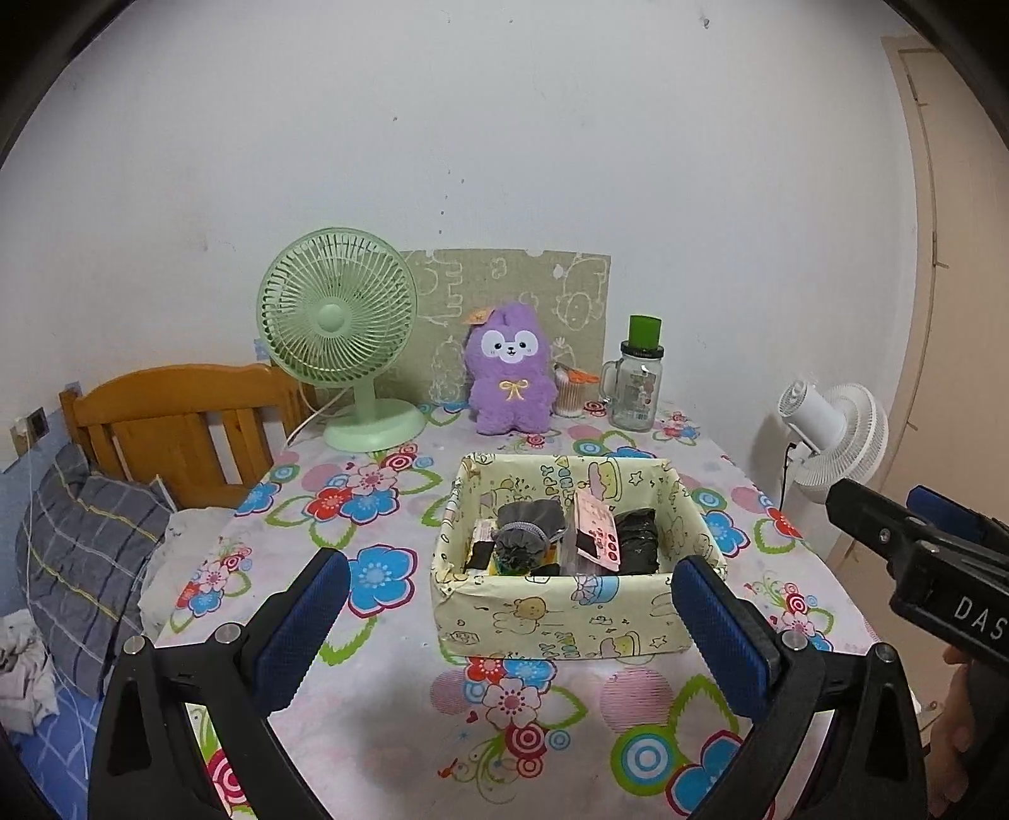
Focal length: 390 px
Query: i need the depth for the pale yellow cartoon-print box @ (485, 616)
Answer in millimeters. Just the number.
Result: 232
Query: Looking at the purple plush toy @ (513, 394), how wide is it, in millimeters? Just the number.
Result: 121
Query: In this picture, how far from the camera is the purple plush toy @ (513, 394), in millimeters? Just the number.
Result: 596
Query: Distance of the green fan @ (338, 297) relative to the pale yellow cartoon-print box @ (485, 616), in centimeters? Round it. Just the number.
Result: 39
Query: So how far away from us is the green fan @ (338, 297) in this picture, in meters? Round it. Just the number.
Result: 0.42
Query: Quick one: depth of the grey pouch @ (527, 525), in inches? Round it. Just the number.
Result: 11
